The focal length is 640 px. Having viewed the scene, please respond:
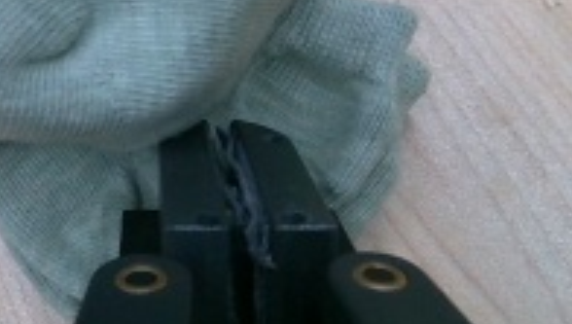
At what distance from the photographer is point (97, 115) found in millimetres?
74

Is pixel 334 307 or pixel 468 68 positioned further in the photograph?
pixel 468 68

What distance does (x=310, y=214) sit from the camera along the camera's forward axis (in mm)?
69

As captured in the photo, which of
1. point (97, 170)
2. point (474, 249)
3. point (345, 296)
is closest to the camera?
point (345, 296)

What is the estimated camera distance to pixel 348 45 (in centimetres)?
9.7

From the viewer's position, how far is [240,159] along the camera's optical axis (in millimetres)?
83

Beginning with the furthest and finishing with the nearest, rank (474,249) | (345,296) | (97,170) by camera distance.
(474,249) → (97,170) → (345,296)

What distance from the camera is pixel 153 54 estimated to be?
0.073 metres

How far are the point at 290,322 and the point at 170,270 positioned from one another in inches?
0.57

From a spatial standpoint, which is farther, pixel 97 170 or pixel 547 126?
pixel 547 126

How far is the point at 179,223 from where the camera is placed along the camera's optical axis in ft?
0.218

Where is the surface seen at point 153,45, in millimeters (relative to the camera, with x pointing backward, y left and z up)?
(-73, 16, 14)

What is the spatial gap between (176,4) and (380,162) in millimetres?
42

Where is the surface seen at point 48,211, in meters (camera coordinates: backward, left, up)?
(-0.093, 0.036, -0.008)

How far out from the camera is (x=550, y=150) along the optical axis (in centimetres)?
12.2

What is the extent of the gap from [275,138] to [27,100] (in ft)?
0.107

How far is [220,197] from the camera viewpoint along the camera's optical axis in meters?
0.072

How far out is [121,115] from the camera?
0.075m

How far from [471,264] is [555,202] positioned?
0.018m

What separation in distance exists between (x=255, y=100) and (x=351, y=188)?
1.9cm

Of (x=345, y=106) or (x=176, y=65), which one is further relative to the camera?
(x=345, y=106)

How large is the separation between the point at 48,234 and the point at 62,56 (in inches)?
1.31

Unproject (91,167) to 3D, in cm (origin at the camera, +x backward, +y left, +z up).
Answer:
(-9.3, 2.9, -0.1)
